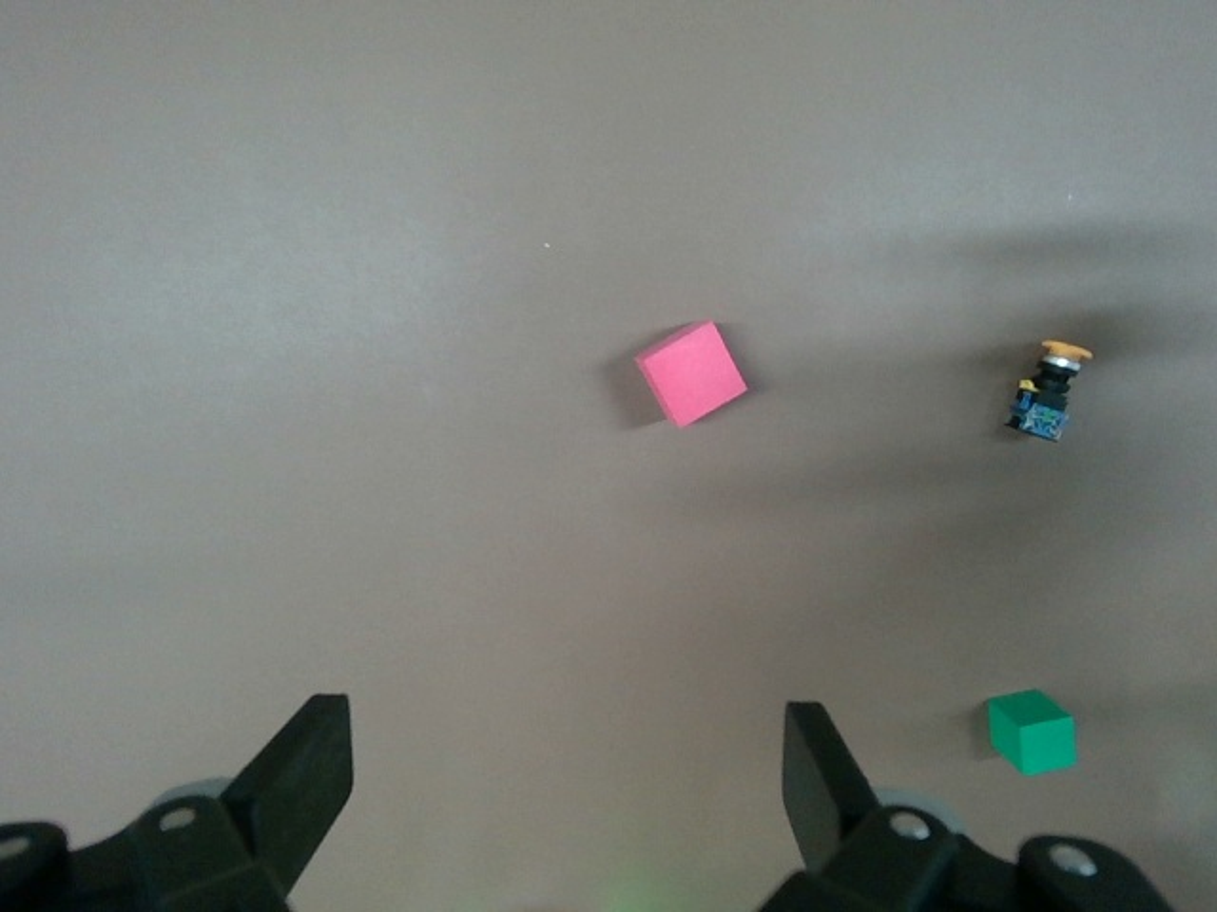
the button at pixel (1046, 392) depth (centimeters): 61
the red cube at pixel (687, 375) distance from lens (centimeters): 55
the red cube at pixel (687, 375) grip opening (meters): 0.07
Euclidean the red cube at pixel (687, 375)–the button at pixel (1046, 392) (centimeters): 31
